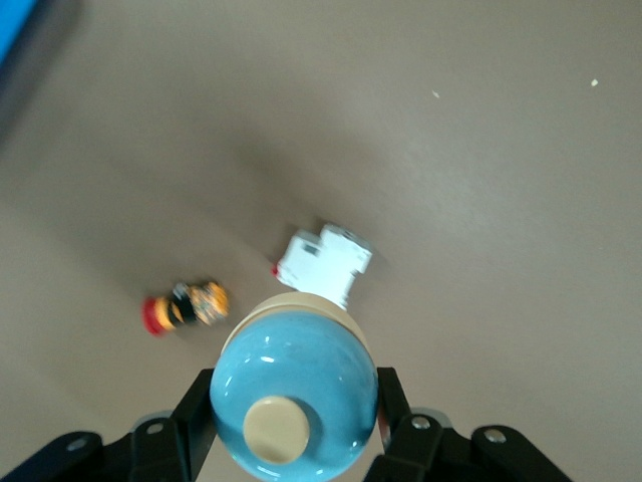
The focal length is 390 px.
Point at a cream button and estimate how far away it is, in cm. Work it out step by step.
Position in the image: (275, 424)
Edges: (252, 405), (300, 454)
Apparent size = √((300 - 252)² + (454 - 405)²) = 69 px
Actual size ≈ 2.0 cm
Depth = focal length × actual size / apparent size = 390 × 2.0 / 69 = 11.3 cm
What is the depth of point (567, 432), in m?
0.390
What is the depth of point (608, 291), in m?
0.355
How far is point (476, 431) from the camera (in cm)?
10.7
